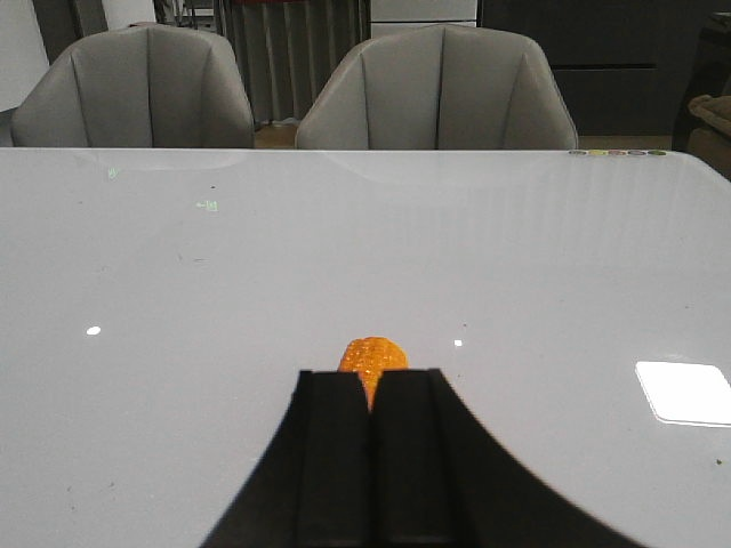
The depth gap between point 578,203 and the farther point 217,130 is 455mm.
The distance from the camera to the corn at 370,357 is 346mm.
In terms of distance to the camera, between point 362,428 and point 362,59 the larger belongs to point 362,59.
Between point 393,400 and point 448,48, the object deeper in the scene is point 448,48.
